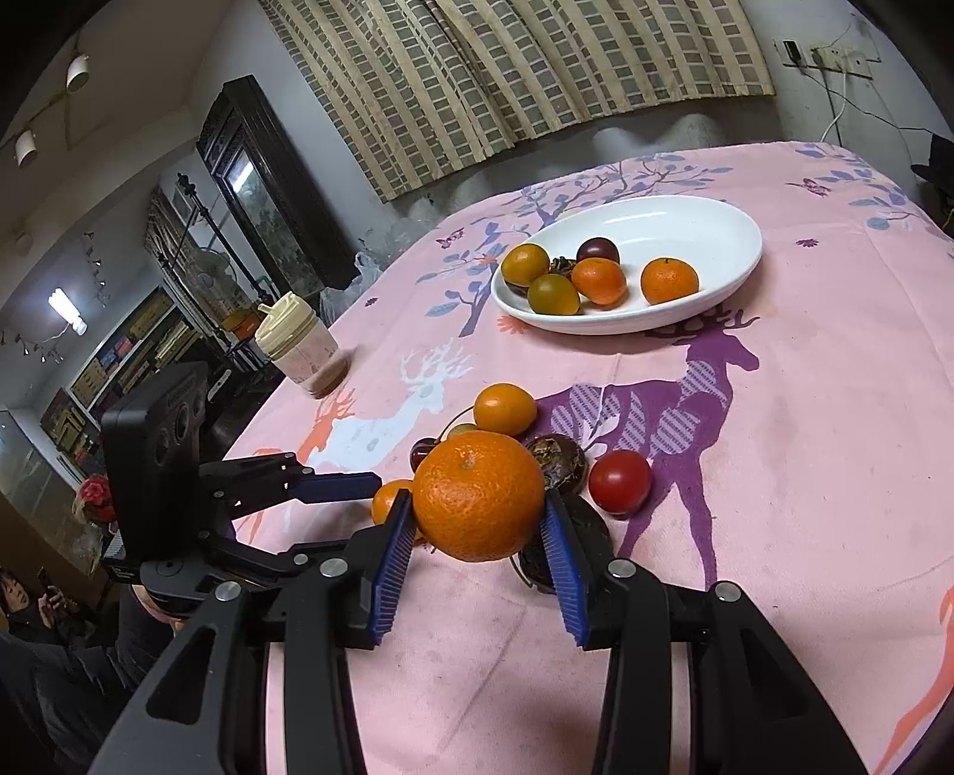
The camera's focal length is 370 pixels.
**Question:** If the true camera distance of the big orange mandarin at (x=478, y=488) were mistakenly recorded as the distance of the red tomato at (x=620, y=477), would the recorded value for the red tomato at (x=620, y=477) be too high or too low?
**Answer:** Too low.

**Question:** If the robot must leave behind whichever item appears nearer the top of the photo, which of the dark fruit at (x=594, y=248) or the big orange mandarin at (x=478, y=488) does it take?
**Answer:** The big orange mandarin.

